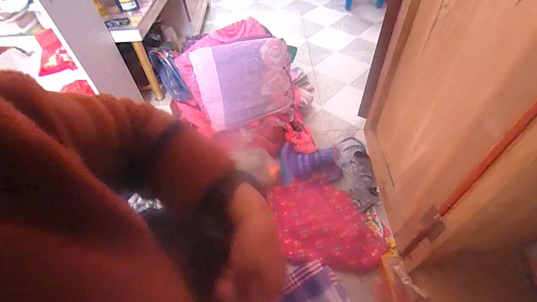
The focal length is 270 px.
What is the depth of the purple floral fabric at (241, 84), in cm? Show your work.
Edges: (199, 91), (290, 64)
Physical span ≈ 36.5 cm
Span in pixels = √((290 − 199)² + (91 − 64)²) = 95 px
Distance = focal length × physical span ÷ span in pixels = 270 × 36.5 ÷ 95 = 103.7 cm
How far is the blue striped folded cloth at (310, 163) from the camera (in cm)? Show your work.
Edges: (278, 158), (339, 155)
Physical span ≈ 21.5 cm
Span in pixels = √((339 − 278)² + (158 − 155)²) = 61 px
Distance = focal length × physical span ÷ span in pixels = 270 × 21.5 ÷ 61 = 95.2 cm
